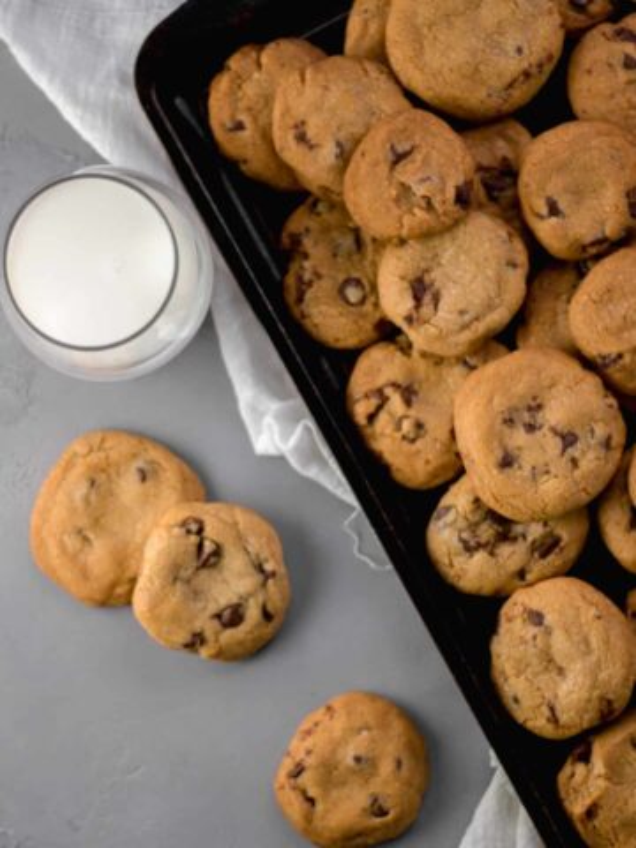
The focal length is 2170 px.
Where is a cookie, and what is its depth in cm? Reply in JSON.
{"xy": [105, 513], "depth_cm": 90.9}
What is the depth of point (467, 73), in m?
0.83
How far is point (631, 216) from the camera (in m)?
0.82
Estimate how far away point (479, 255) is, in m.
0.82
